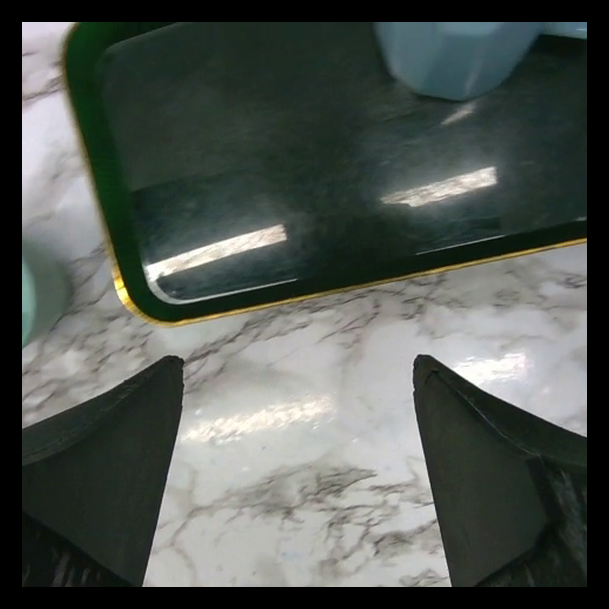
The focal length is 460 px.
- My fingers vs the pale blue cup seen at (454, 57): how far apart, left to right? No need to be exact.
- Right: 7 centimeters.
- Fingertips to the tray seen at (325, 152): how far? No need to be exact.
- 16 centimeters.
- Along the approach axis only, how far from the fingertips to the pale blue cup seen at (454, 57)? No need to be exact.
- 12 centimeters.
